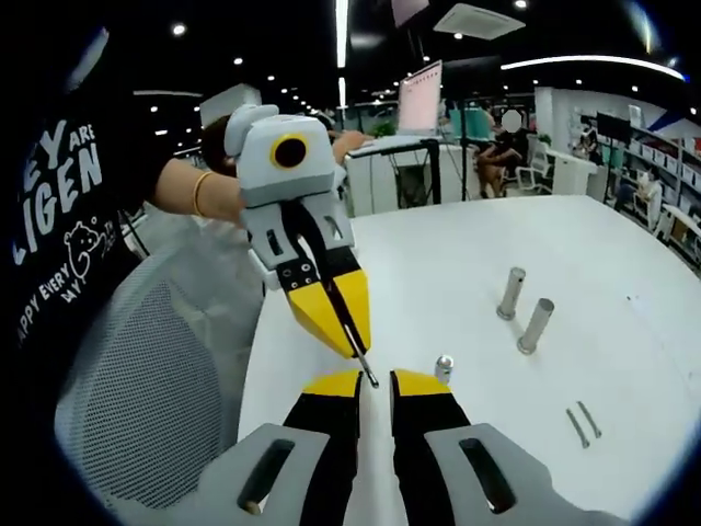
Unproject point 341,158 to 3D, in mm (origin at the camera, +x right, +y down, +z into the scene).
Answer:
(-63, -292, 567)

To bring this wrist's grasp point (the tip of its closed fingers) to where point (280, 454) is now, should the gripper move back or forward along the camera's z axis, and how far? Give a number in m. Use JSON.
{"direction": "back", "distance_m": 0.076}

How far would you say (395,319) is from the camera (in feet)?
0.904

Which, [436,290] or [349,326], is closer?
[349,326]

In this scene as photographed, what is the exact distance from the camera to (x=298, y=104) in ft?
13.344

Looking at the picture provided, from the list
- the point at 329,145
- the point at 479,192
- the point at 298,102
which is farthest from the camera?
the point at 298,102

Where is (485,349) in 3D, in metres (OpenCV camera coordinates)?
(0.130, 0.087, 0.215)

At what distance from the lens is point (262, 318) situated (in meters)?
0.306

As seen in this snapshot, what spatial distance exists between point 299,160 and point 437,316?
0.226 m

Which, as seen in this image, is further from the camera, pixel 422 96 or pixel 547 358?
pixel 422 96

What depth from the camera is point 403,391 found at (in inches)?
3.30

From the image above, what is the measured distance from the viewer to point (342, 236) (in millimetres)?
159

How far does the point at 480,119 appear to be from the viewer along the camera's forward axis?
4.397ft

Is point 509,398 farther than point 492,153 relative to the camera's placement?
No

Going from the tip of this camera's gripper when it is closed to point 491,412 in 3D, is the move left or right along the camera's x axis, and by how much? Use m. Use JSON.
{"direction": "right", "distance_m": 0.109}

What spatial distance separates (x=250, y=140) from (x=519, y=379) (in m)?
0.305

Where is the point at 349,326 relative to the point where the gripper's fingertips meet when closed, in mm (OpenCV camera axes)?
(-12, -30, 1)

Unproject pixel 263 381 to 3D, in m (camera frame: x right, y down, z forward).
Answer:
(-0.112, 0.125, 0.216)

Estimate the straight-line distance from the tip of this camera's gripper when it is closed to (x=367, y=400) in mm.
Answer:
90

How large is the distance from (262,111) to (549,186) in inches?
155.63

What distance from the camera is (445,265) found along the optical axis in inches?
13.87

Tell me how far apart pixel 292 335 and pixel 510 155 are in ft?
7.847

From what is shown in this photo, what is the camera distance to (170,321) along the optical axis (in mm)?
187

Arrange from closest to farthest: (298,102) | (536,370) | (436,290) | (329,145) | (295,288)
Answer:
(295,288)
(329,145)
(536,370)
(436,290)
(298,102)

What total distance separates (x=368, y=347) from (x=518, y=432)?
0.164 m

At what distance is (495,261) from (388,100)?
220.67 inches

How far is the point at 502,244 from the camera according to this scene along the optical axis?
38.2 cm
